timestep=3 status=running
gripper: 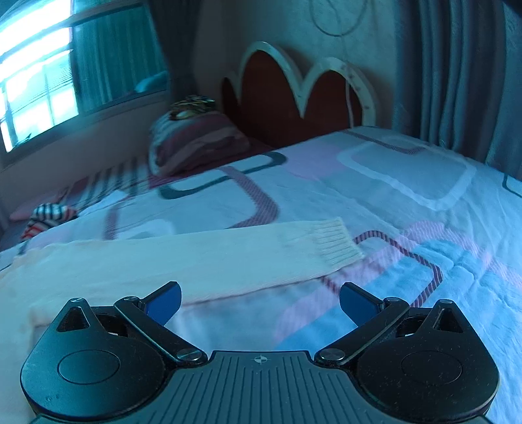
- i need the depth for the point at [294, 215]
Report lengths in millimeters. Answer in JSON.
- {"answer_mm": 312}
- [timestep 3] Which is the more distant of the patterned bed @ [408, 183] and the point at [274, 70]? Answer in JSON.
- {"answer": "point at [274, 70]"}
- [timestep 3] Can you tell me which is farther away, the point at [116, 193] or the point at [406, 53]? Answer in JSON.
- {"answer": "point at [116, 193]"}
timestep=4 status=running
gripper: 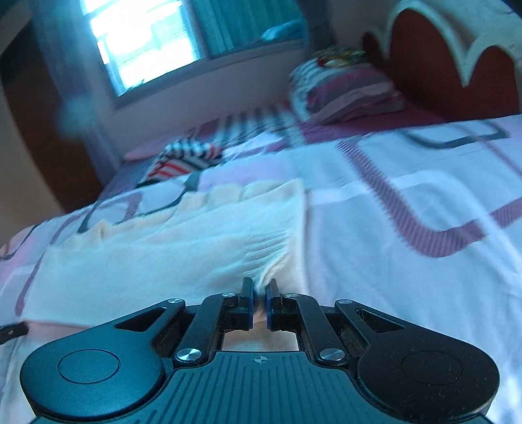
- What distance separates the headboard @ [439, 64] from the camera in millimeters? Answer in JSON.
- {"answer_mm": 697}
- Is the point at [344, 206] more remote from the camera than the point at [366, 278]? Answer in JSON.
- {"answer": true}
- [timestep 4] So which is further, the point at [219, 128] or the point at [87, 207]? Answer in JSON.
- {"answer": "point at [219, 128]"}
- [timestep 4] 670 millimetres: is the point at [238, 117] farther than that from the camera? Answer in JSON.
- {"answer": true}
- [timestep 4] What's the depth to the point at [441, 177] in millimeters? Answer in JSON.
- {"answer_mm": 223}
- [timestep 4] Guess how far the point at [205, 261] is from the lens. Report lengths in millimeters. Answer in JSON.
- {"answer_mm": 212}
